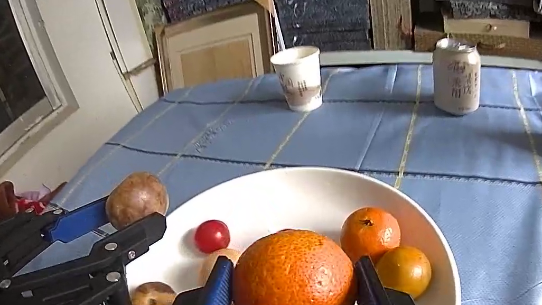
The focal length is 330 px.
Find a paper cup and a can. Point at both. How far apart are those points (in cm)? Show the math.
Paper cup: pixel (297, 65), depth ~ 43.2 cm
Can: pixel (456, 58), depth ~ 34.1 cm
Gap across the image ~ 19.3 cm
Depth gap = 43.2 - 34.1 = 9.1 cm
Straight-line distance = sqrt(gap across the image**2 + depth gap**2) = sqrt(19.3**2 + 9.1**2) = 21.3 cm
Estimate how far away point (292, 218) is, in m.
0.295
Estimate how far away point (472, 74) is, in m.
0.346
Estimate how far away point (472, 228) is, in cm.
25.0
